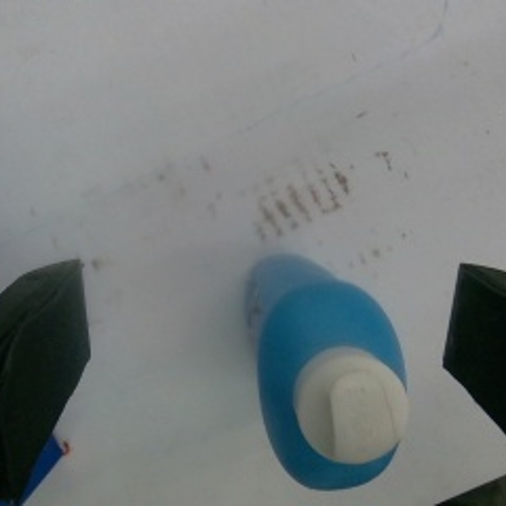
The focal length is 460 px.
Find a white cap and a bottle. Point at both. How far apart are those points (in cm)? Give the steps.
White cap: pixel (351, 401), depth ≈ 12.5 cm
Bottle: pixel (329, 353), depth ≈ 14.0 cm
Offset in the image plane ≈ 1.0 cm
Depth offset = 14.0 - 12.5 = 1.5 cm
Straight-line distance = sqrt(offset in the image plane^2 + depth offset^2) = sqrt(1.0^2 + 1.5^2) = 1.8 cm
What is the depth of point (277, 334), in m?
0.162
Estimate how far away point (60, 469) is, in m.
0.329
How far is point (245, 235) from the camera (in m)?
0.320
